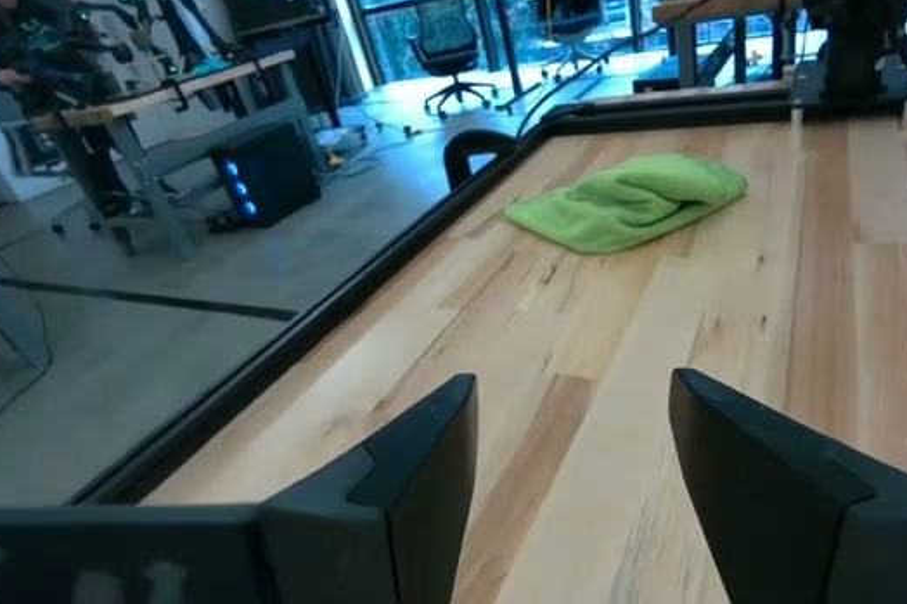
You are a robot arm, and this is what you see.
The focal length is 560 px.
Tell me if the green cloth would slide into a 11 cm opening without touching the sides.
Yes.

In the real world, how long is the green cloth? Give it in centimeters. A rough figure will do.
Around 17 cm.

